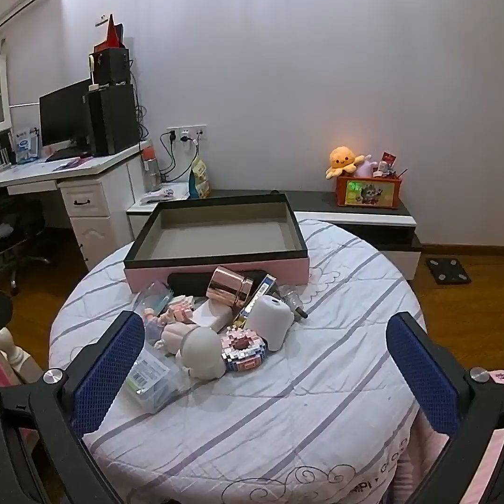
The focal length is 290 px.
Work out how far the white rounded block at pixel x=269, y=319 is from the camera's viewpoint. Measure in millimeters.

326 millimeters

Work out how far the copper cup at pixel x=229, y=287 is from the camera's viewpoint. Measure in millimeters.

362 millimeters

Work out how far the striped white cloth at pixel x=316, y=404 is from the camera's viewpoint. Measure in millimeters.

256 millimeters

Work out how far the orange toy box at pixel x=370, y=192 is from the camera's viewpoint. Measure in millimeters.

1380 millimeters

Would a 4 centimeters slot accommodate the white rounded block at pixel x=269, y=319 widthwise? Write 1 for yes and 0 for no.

0

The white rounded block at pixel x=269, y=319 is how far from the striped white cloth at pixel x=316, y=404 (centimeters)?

11.3 centimeters

